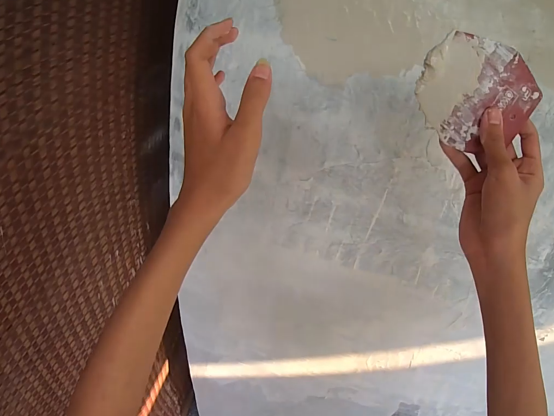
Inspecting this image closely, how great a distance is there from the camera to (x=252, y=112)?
0.235m

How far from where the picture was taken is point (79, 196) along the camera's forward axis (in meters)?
0.557

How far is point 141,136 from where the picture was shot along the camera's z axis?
70.4 centimetres

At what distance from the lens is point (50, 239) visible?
0.498m

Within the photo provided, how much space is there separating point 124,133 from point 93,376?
1.799 feet

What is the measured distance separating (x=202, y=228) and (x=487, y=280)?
0.228m

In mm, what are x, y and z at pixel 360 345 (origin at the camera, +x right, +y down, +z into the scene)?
(197, 328, 736)

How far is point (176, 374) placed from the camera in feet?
3.933

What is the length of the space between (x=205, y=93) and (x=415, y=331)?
0.666m

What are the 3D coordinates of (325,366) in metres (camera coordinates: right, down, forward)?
(0.124, 0.415, 0.806)

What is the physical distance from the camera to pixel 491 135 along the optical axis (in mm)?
218

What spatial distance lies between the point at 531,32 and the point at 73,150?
0.766m

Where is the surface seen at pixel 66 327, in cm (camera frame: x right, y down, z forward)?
(-43.9, 22.2, 55.6)

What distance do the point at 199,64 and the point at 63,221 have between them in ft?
1.512

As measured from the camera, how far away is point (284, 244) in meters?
0.670

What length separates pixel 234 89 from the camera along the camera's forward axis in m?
0.548

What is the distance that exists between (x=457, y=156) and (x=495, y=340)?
0.162 meters

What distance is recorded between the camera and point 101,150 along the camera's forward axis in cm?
58.9
